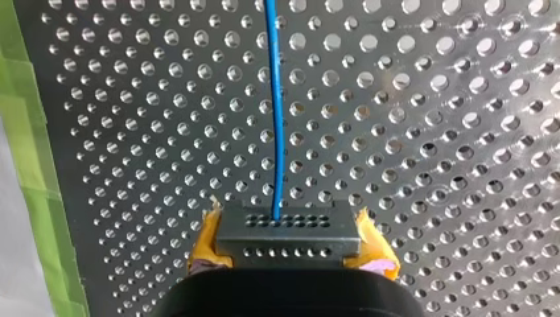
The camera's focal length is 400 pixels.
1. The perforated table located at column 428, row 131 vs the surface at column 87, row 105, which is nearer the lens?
perforated table located at column 428, row 131
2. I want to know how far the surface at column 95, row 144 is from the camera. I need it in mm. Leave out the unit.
299
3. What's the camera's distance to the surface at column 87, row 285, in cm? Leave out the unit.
37.5
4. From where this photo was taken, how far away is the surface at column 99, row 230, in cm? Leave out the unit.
33.9
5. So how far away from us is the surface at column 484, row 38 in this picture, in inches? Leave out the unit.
8.1
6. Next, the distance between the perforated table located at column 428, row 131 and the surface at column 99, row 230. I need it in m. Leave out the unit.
0.273
